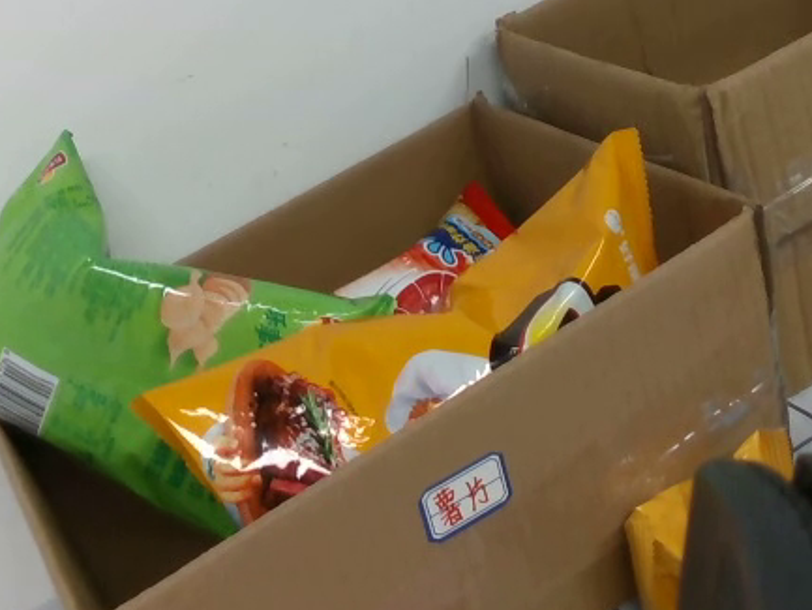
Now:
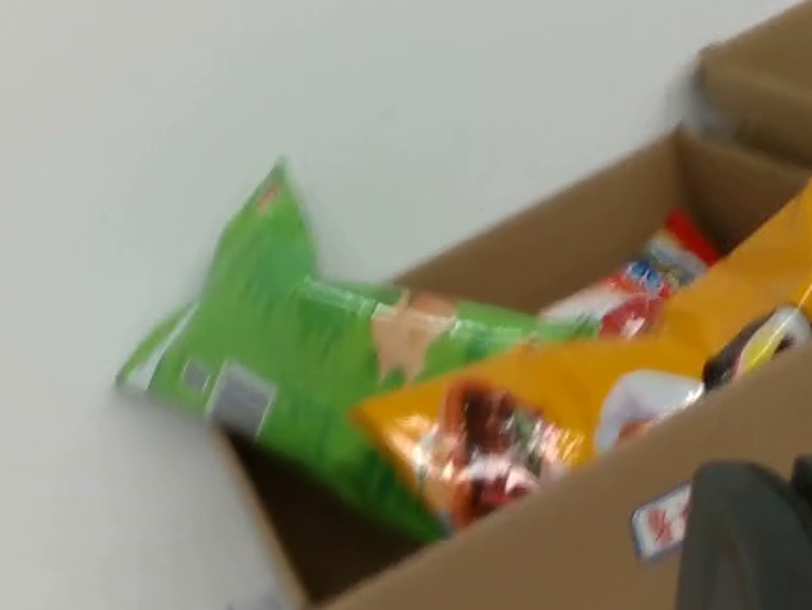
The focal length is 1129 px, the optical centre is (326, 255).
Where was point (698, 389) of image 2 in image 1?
[485, 366]
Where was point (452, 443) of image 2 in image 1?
[241, 433]
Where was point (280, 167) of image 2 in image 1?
[64, 140]
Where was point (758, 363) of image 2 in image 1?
[543, 338]
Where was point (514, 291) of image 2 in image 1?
[314, 267]
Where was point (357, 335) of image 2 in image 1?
[145, 318]
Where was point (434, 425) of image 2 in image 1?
[221, 415]
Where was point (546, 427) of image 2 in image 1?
[337, 411]
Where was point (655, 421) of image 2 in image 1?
[444, 400]
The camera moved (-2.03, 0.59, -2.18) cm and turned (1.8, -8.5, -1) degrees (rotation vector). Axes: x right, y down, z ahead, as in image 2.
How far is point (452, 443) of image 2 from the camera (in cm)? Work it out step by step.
In image 1: (241, 433)
Lens distortion: small
With the camera's turn undone = (241, 433) rotated by (-1.8, 8.5, 1) degrees = (405, 469)
Disparity in x = 405 - 452 = -47 px
Pixels from centre = 405 - 326 = 79 px
Depth = (focal length * move right - pixels from centre * move ahead) / disparity = (1129 * (-2.03) - 79 * (-2.18)) / (-47) = (-2291.87 - (-172.22)) / (-47) = -2119.65 / (-47) = 45.1 cm
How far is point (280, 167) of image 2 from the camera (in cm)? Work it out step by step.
In image 1: (64, 140)
Lens distortion: small
With the camera's turn undone = (64, 140) rotated by (-1.8, 8.5, 1) degrees = (238, 175)
Disparity in x = 238 - 280 = -42 px
Pixels from centre = 238 - 326 = -88 px
Depth = (focal length * move right - pixels from centre * move ahead) / disparity = (1129 * (-2.03) - (-88) * (-2.18)) / (-42) = (-2291.87 - 191.84) / (-42) = -2483.71 / (-42) = 59.1 cm
